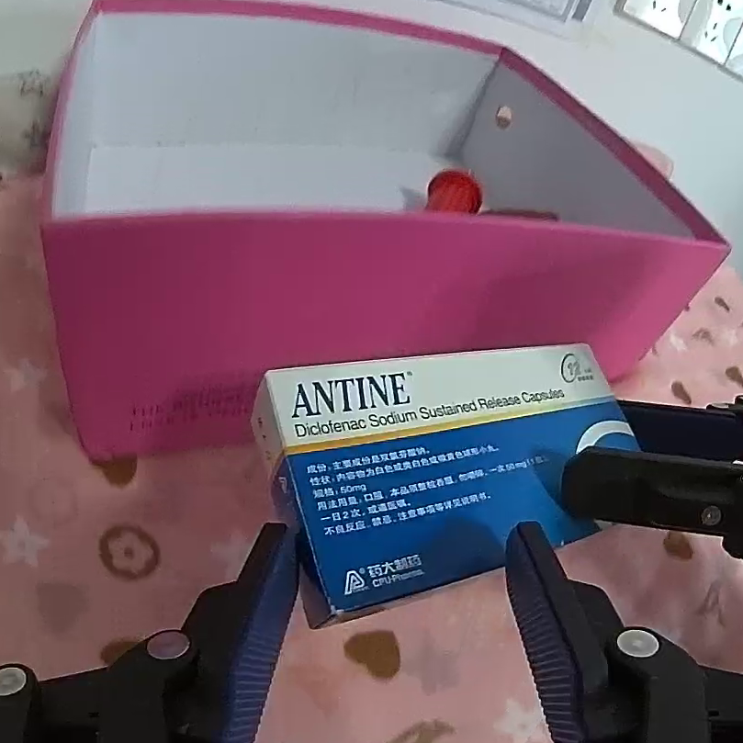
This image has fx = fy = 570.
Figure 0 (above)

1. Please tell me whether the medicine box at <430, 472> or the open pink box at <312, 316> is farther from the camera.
open pink box
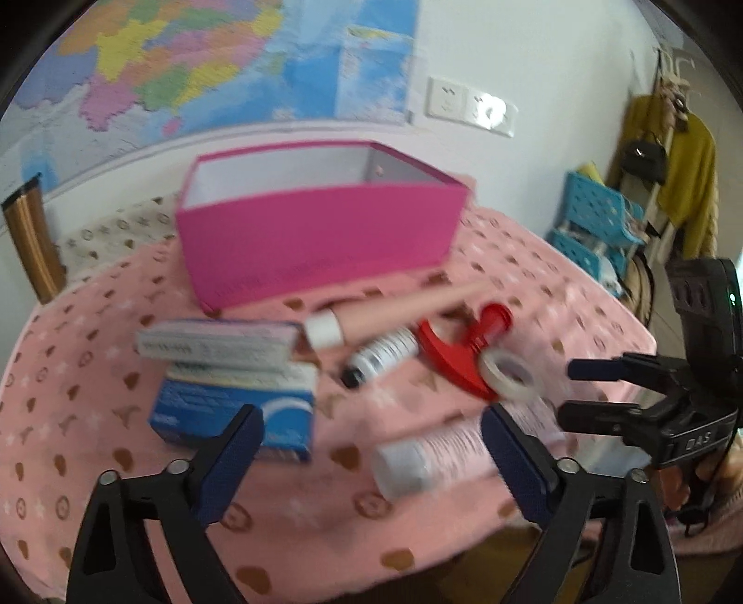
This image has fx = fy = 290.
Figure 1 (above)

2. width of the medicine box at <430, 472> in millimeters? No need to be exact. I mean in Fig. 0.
56
